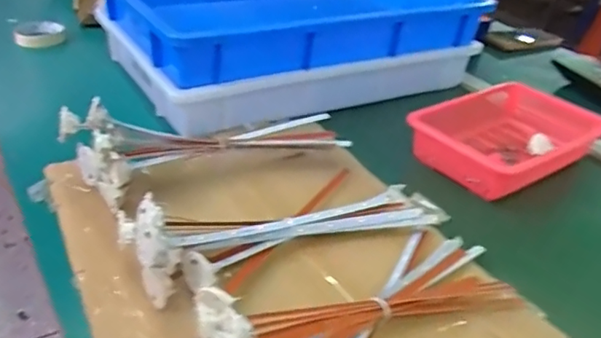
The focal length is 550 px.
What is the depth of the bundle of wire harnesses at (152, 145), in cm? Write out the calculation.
Edge pixels: (91, 103), (348, 147)
Real size: about 30.5 cm
Size in the image = sqrt((348 - 91)^2 + (147 - 103)^2) = 261 px
Distance from the camera = focal length * real size / size in the image = 550 * 30.5 / 261 = 64.3 cm
